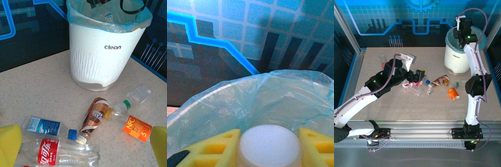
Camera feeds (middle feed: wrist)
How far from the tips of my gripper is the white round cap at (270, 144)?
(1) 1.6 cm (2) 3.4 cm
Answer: (1) 1.6 cm
